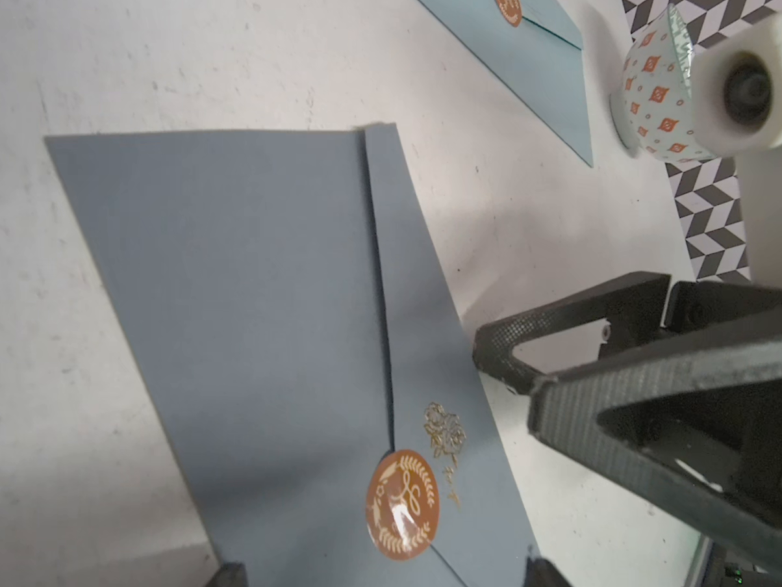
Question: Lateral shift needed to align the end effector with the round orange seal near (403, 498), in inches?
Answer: 0.5 in right

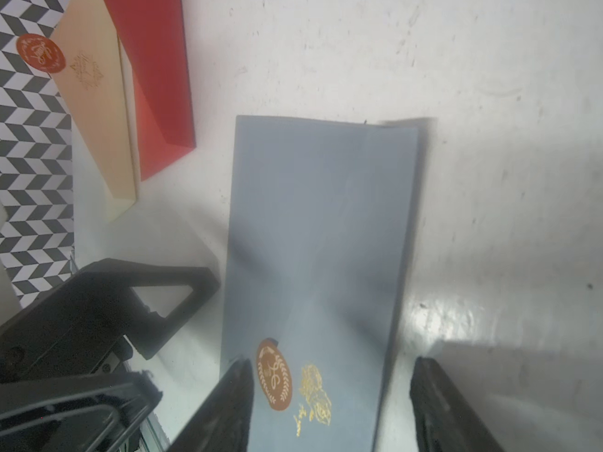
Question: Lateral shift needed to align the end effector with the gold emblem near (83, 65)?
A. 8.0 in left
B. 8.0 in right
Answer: A

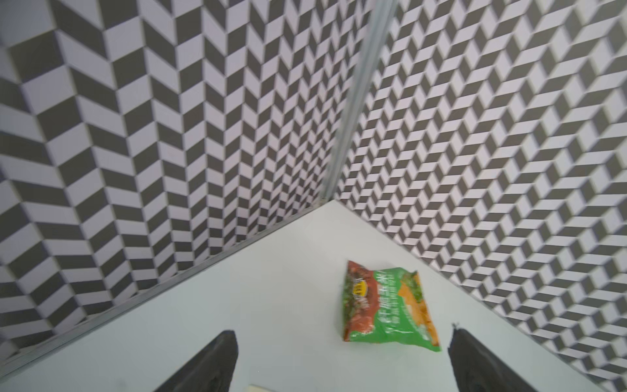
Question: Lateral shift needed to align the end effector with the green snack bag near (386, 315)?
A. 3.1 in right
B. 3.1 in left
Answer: A

